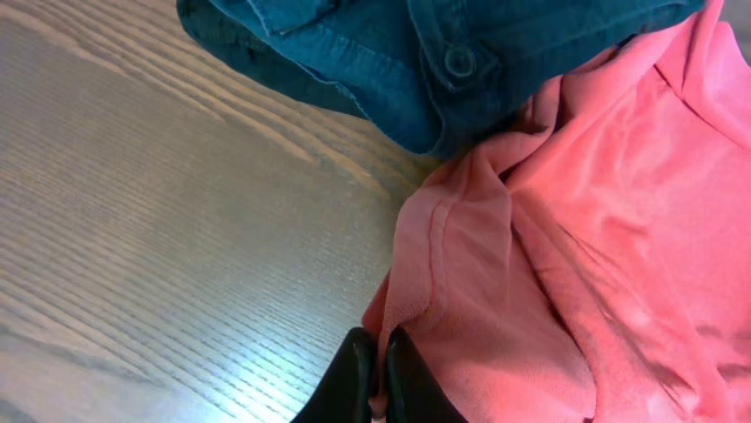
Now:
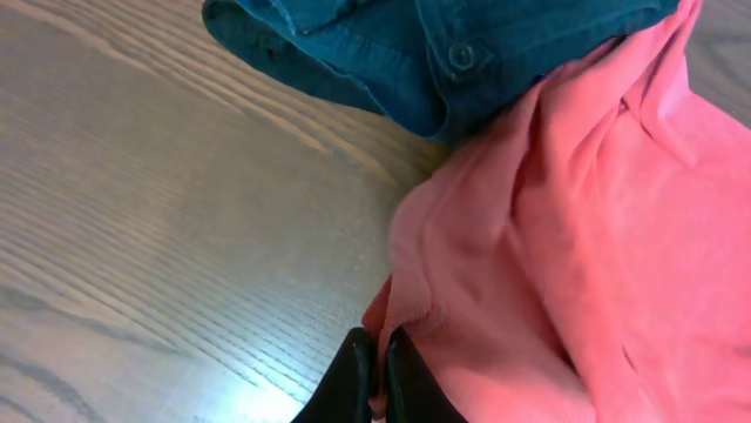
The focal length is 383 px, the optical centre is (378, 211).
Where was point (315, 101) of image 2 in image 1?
[301, 106]
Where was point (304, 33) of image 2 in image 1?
[281, 34]
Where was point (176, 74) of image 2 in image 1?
[150, 76]
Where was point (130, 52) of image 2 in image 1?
[100, 51]
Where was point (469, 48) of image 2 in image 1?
[469, 53]
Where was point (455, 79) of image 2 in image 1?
[452, 88]
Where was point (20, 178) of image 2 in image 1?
out of view
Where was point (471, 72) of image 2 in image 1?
[470, 80]
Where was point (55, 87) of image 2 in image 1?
[17, 90]
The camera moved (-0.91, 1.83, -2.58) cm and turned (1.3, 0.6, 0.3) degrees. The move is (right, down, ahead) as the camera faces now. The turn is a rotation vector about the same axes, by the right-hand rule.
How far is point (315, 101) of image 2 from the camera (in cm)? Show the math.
Same point in image 1: (301, 106)
Lens distortion: small
With the camera's turn undone = (301, 106) rotated by (-1.3, -0.6, -0.3) degrees = (297, 115)
Parallax in x = 297 - 315 = -18 px
Pixels from centre = 297 - 378 = -81 px
Depth = (focal length * move right - pixels from centre * move ahead) / parallax = (383 * (-0.91) - (-81) * (-2.58)) / (-18) = (-348.53 - 208.98) / (-18) = -557.51 / (-18) = 31.0 cm
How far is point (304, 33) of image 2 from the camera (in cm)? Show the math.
Same point in image 1: (281, 34)
Lens distortion: small
With the camera's turn undone = (281, 34) rotated by (-1.3, -0.6, -0.3) degrees = (277, 44)
Parallax in x = 277 - 304 = -27 px
Pixels from centre = 277 - 378 = -101 px
Depth = (focal length * move right - pixels from centre * move ahead) / parallax = (383 * (-0.91) - (-101) * (-2.58)) / (-27) = (-348.53 - 260.58) / (-27) = -609.11 / (-27) = 22.6 cm
